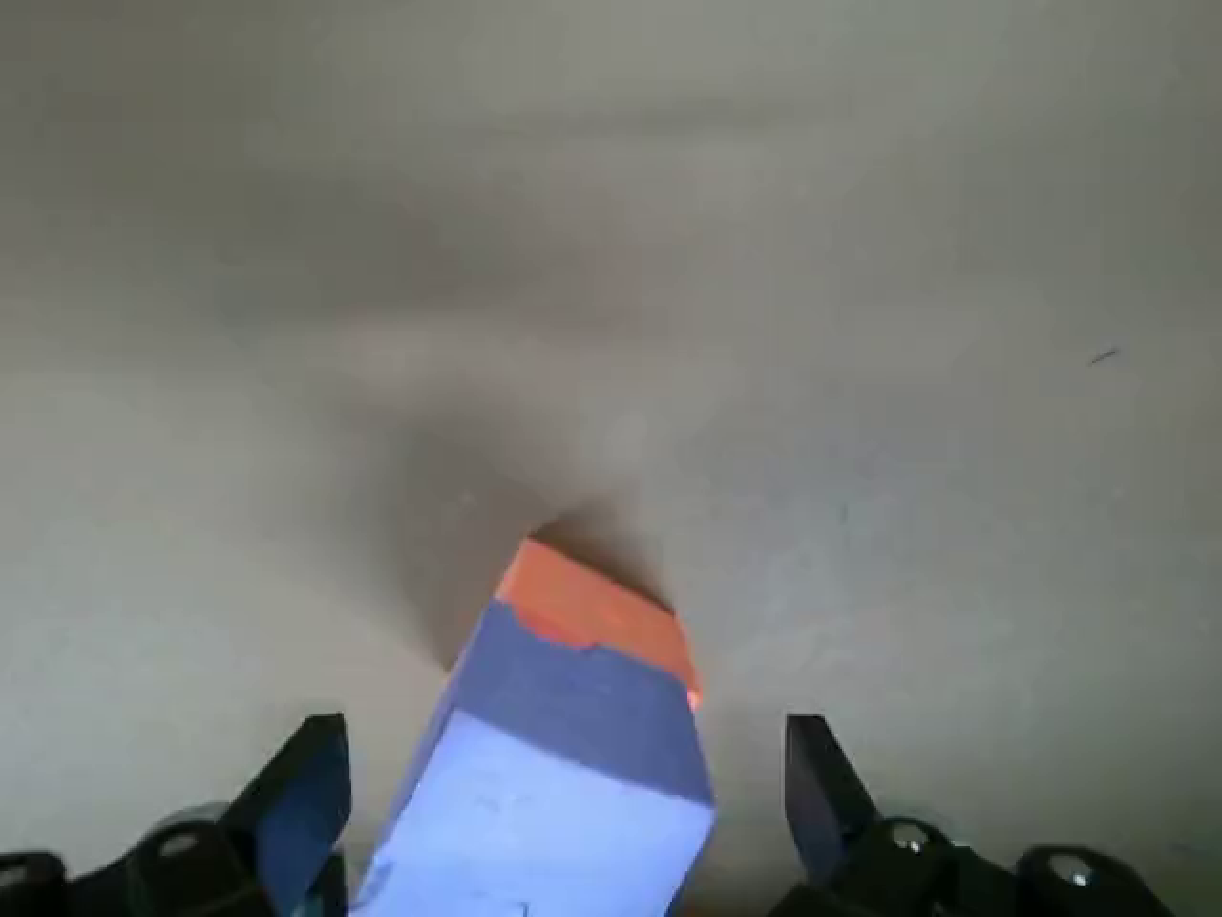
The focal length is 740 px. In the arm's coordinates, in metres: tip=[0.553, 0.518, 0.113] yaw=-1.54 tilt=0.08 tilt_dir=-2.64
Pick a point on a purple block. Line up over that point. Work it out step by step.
Purple block: pixel (556, 765)
Where the gripper would land: (573, 720)
Gap right in the image ≈ -0.003 m
Gap up in the image ≈ 0.002 m
Image right, in the arm's axes = (cos(yaw), sin(yaw)) = (cos(-1.54), sin(-1.54)) = (0.031, -1.000)
Image up, in the arm's axes = (-sin(yaw), cos(yaw)) = (1.000, 0.031)
Move = gap right * image right + gap up * image up = -0.003 * (0.031, -1.000) + 0.002 * (1.000, 0.031) = (0.002, 0.003) m
Goal = tip + move = (0.553, 0.518) + (0.002, 0.003) = (0.555, 0.521) m
Distance to move = sqrt(0.002^2 + 0.003^2) = 0.004 m
Lined up to begin with (within 0.02 m)? 0.004 < 0.02, so yes
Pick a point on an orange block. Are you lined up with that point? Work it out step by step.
Orange block: pixel (592, 600)
Where the gripper would land: (573, 720)
Gap right in the image ≈ 0.004 m
Gap up in the image ≈ -0.002 m
Image right, in the arm's axes = (cos(yaw), sin(yaw)) = (cos(-1.54), sin(-1.54)) = (0.031, -1.000)
Image up, in the arm's axes = (-sin(yaw), cos(yaw)) = (1.000, 0.031)
Move = gap right * image right + gap up * image up = 0.004 * (0.031, -1.000) + (-0.002) * (1.000, 0.031) = (-0.002, -0.004) m
Goal = tip + move = (0.553, 0.518) + (-0.002, -0.004) = (0.551, 0.514) m
Distance to move = sqrt((-0.002)^2 + (-0.004)^2) = 0.004 m
Lined up (within 0.02 m)? 0.004 < 0.02, so yes
